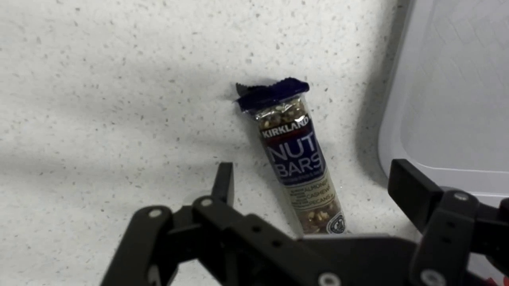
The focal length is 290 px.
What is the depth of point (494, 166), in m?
0.208
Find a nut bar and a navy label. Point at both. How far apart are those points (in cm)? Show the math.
Nut bar: at (272, 103), depth ≈ 17.6 cm
Navy label: at (292, 147), depth ≈ 18.3 cm
Difference across the image ≈ 3.0 cm
Depth difference = 18.3 − 17.6 = 0.7 cm
Distance = √(difference across the image² + depth difference²) = √(3.0² + 0.7²) = 3.1 cm
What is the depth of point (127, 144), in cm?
20.4
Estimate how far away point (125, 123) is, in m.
0.197
